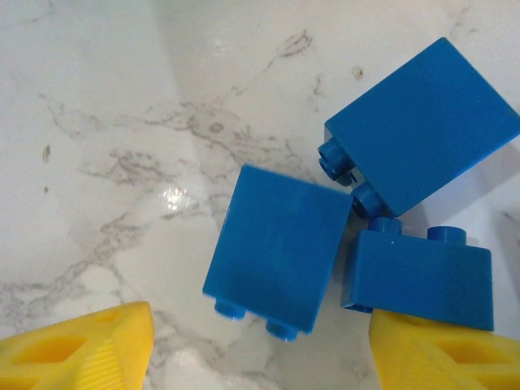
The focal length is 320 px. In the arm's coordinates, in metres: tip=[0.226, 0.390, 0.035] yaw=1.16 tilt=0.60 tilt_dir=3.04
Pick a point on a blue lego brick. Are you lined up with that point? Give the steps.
Blue lego brick: at (434, 118)
Spot straight below the gripper: (261, 321)
Error right in the picture: about 0.047 m
Error up in the picture: about 0.054 m
Picture right, in the arm's axes = (cos(yaw), sin(yaw)) = (cos(1.16), sin(1.16)) = (0.399, 0.917)
Picture up, in the arm's axes = (-sin(yaw), cos(yaw)) = (-0.917, 0.399)
Move = error right * picture right + error up * picture up = 0.047 * (0.399, 0.917) + 0.054 * (-0.917, 0.399) = (-0.031, 0.065) m
New position = tip + move = (0.226, 0.390) + (-0.031, 0.065) = (0.195, 0.455) m
Distance to move = sqrt((-0.031)^2 + 0.065^2) = 0.072 m
Lined up (within 0.02 m)? 0.072 >= 0.02, so no
